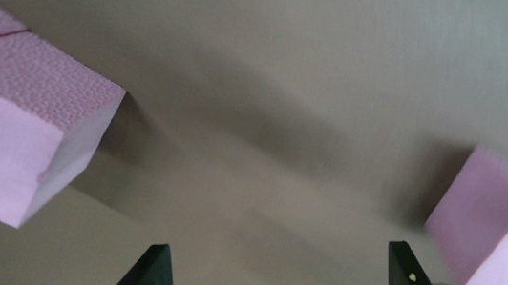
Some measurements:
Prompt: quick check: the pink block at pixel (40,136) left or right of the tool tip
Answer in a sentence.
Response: That's left.

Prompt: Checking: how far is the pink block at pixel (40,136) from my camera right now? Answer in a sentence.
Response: The depth is 15.6 cm.

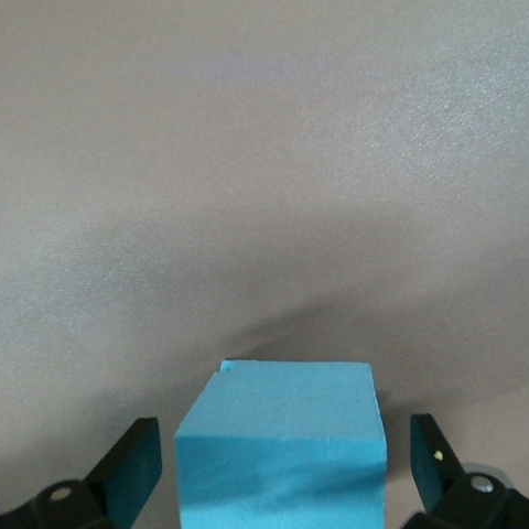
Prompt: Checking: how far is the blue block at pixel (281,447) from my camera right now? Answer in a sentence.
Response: The depth is 12.1 cm.

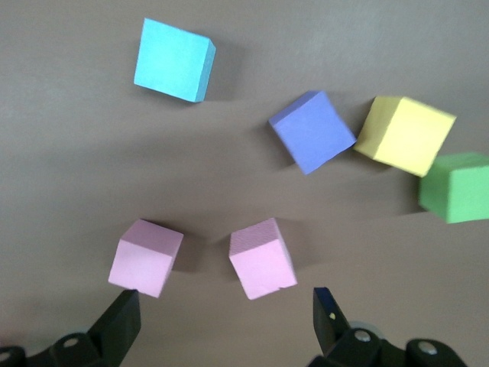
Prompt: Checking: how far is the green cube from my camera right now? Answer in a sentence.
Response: The depth is 30.6 cm.

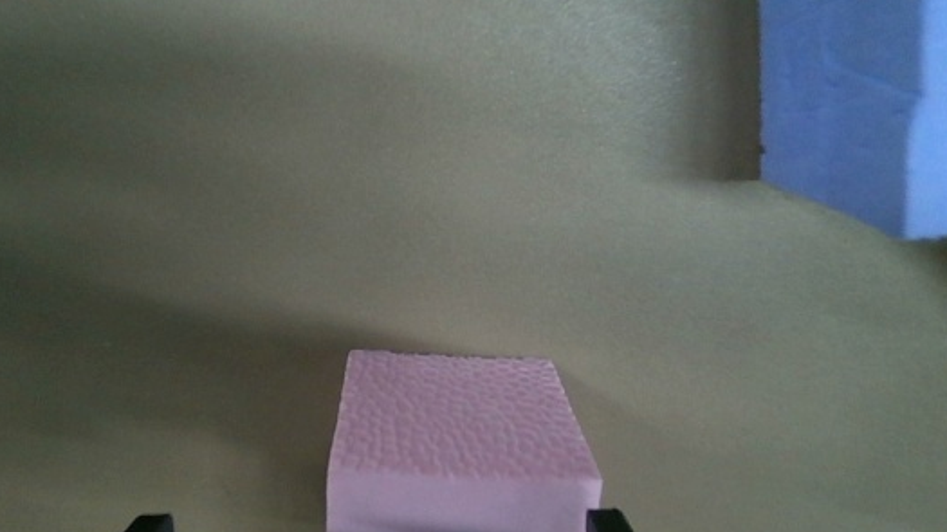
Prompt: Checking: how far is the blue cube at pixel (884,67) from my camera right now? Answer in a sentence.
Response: The depth is 13.4 cm.

